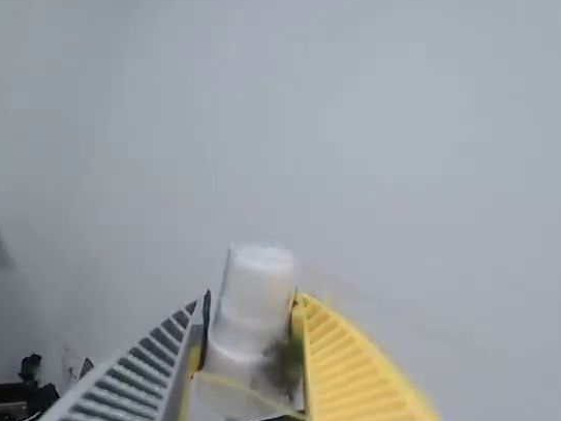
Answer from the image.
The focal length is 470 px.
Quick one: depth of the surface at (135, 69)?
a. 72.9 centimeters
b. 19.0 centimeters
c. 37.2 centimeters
a
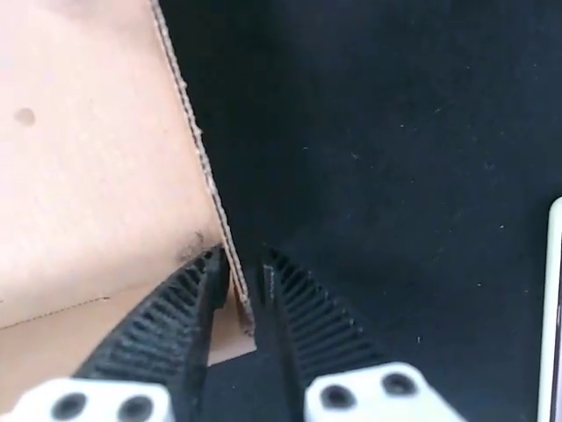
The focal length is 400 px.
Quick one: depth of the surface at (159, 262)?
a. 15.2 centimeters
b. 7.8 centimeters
a
